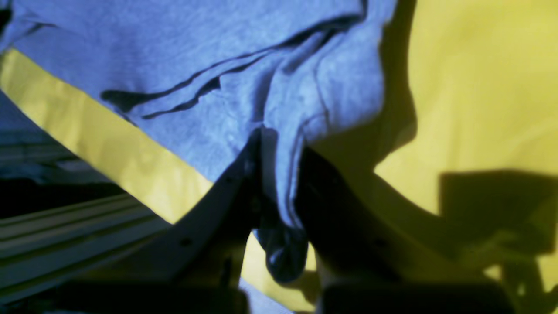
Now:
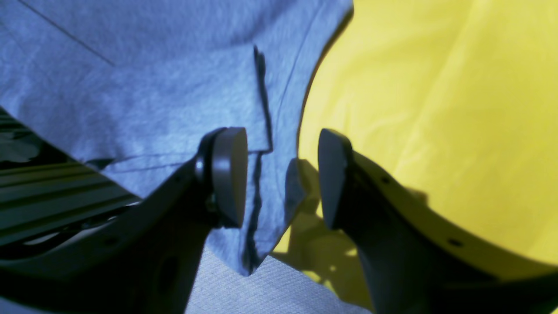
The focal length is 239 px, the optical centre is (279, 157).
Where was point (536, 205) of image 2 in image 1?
out of view
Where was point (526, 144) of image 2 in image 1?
out of view
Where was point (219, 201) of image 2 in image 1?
on the gripper
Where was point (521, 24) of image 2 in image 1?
out of view
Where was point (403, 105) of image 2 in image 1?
out of view
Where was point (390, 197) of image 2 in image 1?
on the gripper
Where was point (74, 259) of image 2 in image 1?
on the gripper
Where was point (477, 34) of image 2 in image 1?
out of view
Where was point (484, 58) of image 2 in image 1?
out of view
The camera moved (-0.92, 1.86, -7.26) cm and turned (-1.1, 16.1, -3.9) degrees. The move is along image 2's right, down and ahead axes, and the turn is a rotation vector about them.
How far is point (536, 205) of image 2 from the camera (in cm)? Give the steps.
Same point in image 1: out of view, so can't triangulate
Depth ≈ 17.3 cm
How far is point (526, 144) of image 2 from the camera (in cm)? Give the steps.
Same point in image 1: out of view, so can't triangulate
Depth ≈ 17.0 cm
